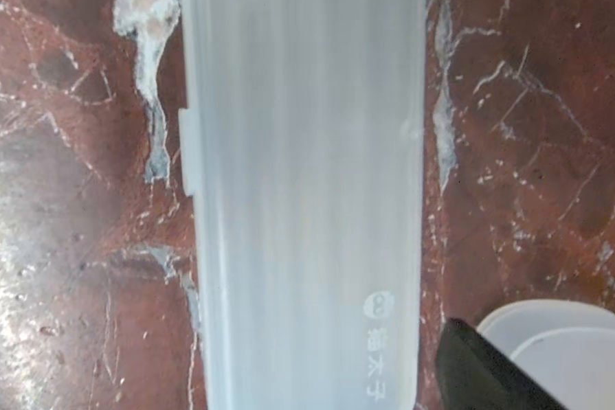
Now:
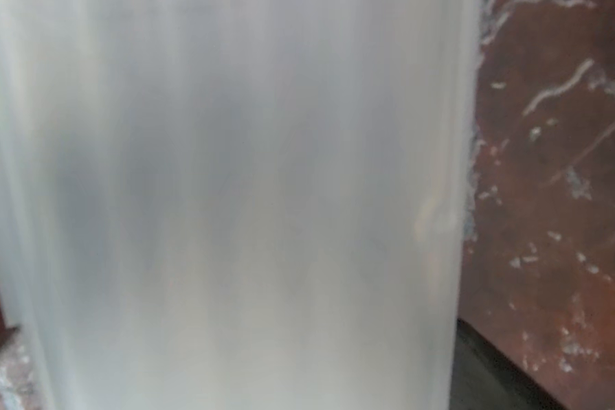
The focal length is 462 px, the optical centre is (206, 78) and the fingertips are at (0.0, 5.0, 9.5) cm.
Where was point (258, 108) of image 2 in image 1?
[319, 84]
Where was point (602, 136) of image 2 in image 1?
[515, 102]
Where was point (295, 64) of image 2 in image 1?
[336, 60]
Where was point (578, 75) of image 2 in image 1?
[498, 69]
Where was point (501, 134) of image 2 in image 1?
[464, 104]
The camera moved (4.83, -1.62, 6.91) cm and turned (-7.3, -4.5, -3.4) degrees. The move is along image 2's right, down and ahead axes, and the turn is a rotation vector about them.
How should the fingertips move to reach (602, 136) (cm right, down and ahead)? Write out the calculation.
Match in image 1: (515, 102)
Lens distortion: small
Corrected for the turn = (515, 102) rotated by (7.3, 4.5, 3.4) degrees = (570, 63)
Shift in y = 63 - 136 = -73 px
Pixels from centre = 63 - 78 = -15 px
Depth = (focal length * move down - pixels from centre * move ahead) / shift = (462 * (-1.62) - (-15) * 6.91) / (-73) = (-748.44 - (-103.65)) / (-73) = -644.79 / (-73) = 8.8 cm
Right of the camera = (x - centre x) * depth / focal length = (602 - 206) * 8.8 / 462 = 7.5 cm
Down from the camera = (y - centre y) * depth / focal length = (136 - 78) * 8.8 / 462 = 1.1 cm
From the fingertips = (right, down, depth) - fingertips = (7.5, 1.1, 8.8) - (0.0, 5.0, 9.5) = (7.5, -3.9, -0.7) cm
Between the fingers? no
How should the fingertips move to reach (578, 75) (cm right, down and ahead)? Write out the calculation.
Match in image 1: (498, 69)
Lens distortion: small
Corrected for the turn = (498, 69) rotated by (7.3, 4.5, 3.4) degrees = (556, 27)
Shift in y = 27 - 75 = -48 px
Pixels from centre = 27 - 78 = -51 px
Depth = (focal length * move down - pixels from centre * move ahead) / shift = (462 * (-1.62) - (-51) * 6.91) / (-48) = (-748.44 - (-352.41)) / (-48) = -396.03 / (-48) = 8.3 cm
Right of the camera = (x - centre x) * depth / focal length = (578 - 206) * 8.3 / 462 = 6.7 cm
Down from the camera = (y - centre y) * depth / focal length = (75 - 78) * 8.3 / 462 = -0.1 cm
From the fingertips = (right, down, depth) - fingertips = (6.7, -0.1, 8.3) - (0.0, 5.0, 9.5) = (6.7, -5.1, -1.2) cm
Between the fingers? no
